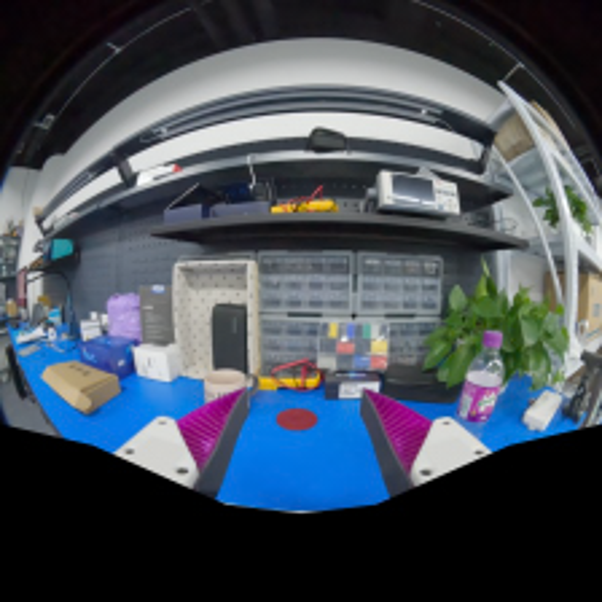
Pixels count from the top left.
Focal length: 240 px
Prompt: Work out how far the point at column 270, row 348 is from the camera's viewpoint. Answer in a sentence.
Response: The depth at the point at column 270, row 348 is 70.0cm.

Prompt: What distance is there between the blue table located at column 302, row 463 and the pink cap located at column 493, row 337? Answer in a sentence.
Response: The straight-line distance between the blue table located at column 302, row 463 and the pink cap located at column 493, row 337 is 34.2cm.

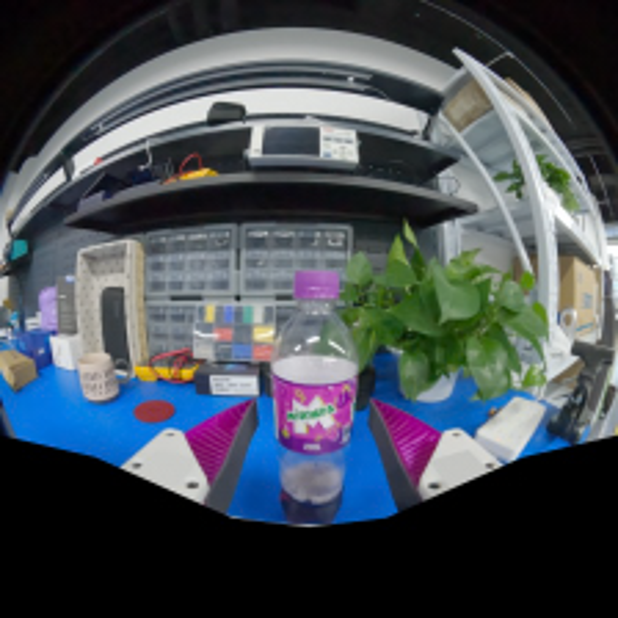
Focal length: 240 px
Prompt: Work out how far the red disc located at column 155, row 412 is from the camera's viewpoint. Answer in a sentence.
Response: The depth at the red disc located at column 155, row 412 is 34.6cm.

Prompt: What distance is there between the leafy green plant located at column 456, row 310 and the point at column 343, row 252? Answer in a sentence.
Response: The straight-line distance between the leafy green plant located at column 456, row 310 and the point at column 343, row 252 is 40.2cm.

